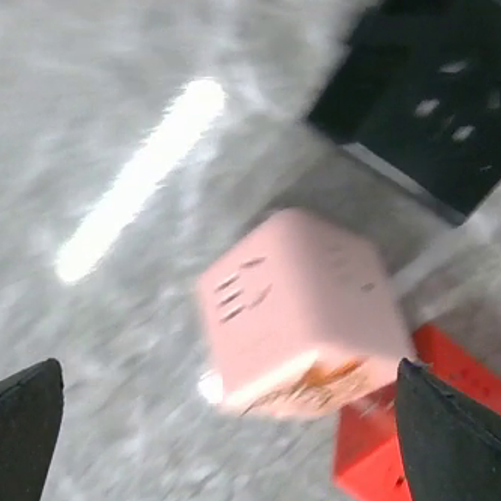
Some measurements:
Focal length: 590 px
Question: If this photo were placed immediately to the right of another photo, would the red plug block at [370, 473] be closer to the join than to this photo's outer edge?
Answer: no

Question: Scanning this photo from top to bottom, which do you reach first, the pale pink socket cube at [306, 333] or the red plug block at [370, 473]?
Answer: the pale pink socket cube

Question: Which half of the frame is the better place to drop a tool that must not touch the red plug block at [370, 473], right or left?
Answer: left

